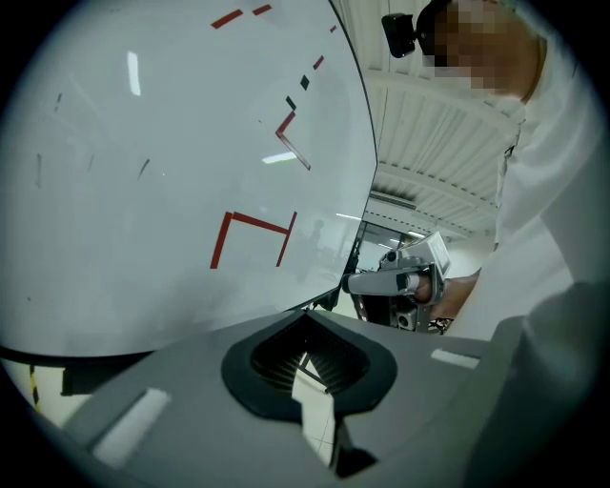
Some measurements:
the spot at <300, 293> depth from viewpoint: 444 mm
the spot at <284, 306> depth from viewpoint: 383 mm
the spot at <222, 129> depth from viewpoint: 129 mm
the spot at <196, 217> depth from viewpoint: 143 mm
